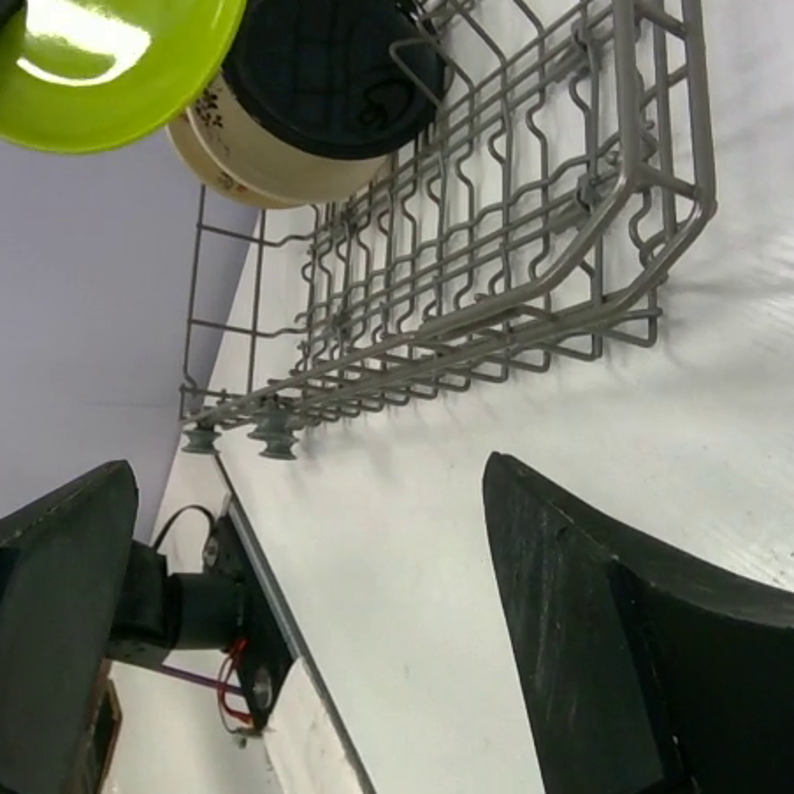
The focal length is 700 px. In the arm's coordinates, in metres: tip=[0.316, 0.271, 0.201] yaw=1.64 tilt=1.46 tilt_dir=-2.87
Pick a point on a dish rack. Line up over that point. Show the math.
Dish rack: at (515, 243)
Where the gripper would land: (771, 551)
Offset right in the image ≈ -0.067 m
Offset up in the image ≈ 0.163 m
Image right, in the arm's axes = (cos(yaw), sin(yaw)) = (cos(1.64), sin(1.64)) = (-0.069, 0.998)
Image up, in the arm's axes = (-sin(yaw), cos(yaw)) = (-0.998, -0.069)
Move = offset right × image right + offset up × image up = -0.067 × (-0.069, 0.998) + 0.163 × (-0.998, -0.069) = (-0.158, -0.078) m
Goal = tip + move = (0.316, 0.271) + (-0.158, -0.078) = (0.158, 0.193) m
Distance to move = √((-0.158)² + (-0.078)²) = 0.176 m
Lined up before moving (within 0.02 m)? 0.176 ≥ 0.02, so no
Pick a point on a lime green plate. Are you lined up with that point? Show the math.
Lime green plate: at (122, 37)
Where the gripper would land: (771, 551)
Offset right in the image ≈ -0.076 m
Offset up in the image ≈ 0.198 m
Image right, in the arm's axes = (cos(yaw), sin(yaw)) = (cos(1.64), sin(1.64)) = (-0.069, 0.998)
Image up, in the arm's axes = (-sin(yaw), cos(yaw)) = (-0.998, -0.069)
Move = offset right × image right + offset up × image up = -0.076 × (-0.069, 0.998) + 0.198 × (-0.998, -0.069) = (-0.192, -0.090) m
Goal = tip + move = (0.316, 0.271) + (-0.192, -0.090) = (0.124, 0.181) m
Distance to move = √((-0.192)² + (-0.090)²) = 0.212 m
Lined up (within 0.02 m)? 0.212 ≥ 0.02, so no
